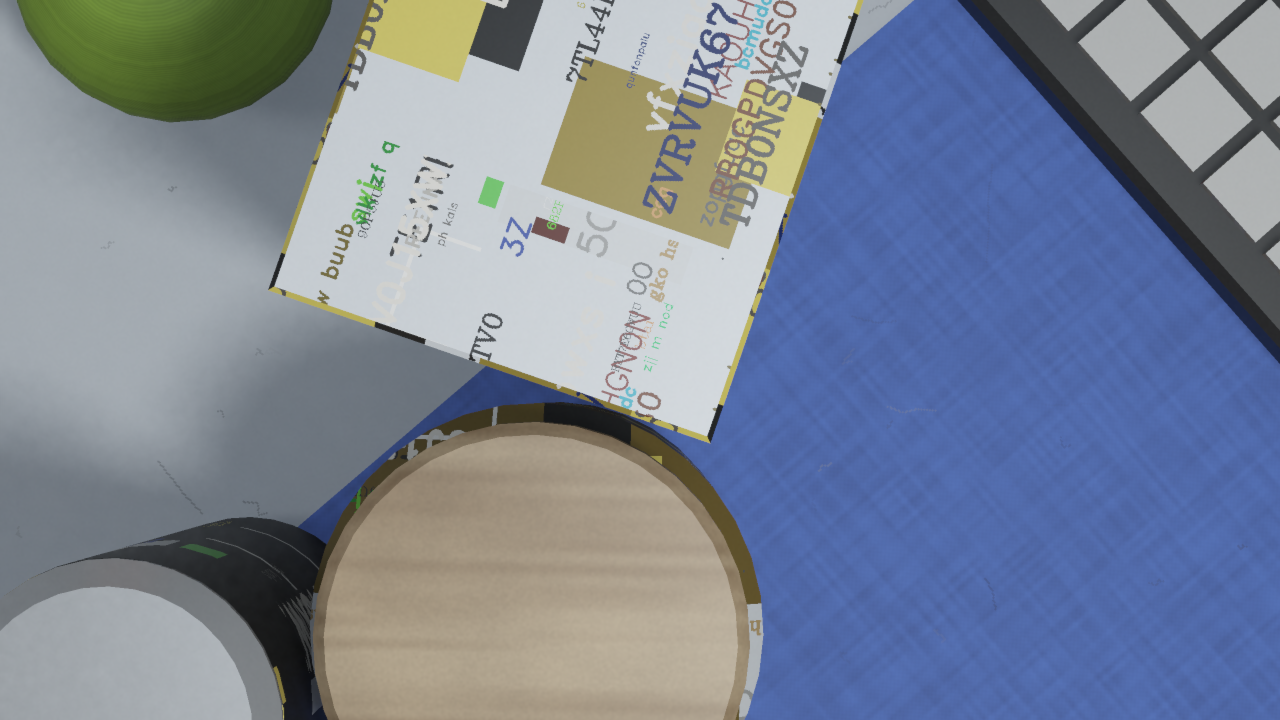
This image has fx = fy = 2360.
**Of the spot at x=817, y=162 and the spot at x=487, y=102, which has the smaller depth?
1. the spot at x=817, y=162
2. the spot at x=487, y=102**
2

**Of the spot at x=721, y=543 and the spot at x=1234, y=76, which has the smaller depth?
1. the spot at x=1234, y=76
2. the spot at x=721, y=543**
2

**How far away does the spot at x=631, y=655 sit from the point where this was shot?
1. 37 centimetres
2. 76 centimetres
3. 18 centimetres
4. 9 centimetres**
1

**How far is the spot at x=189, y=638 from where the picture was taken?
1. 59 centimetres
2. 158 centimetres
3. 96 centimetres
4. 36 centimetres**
4

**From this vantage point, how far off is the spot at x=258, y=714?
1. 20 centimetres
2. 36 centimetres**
2

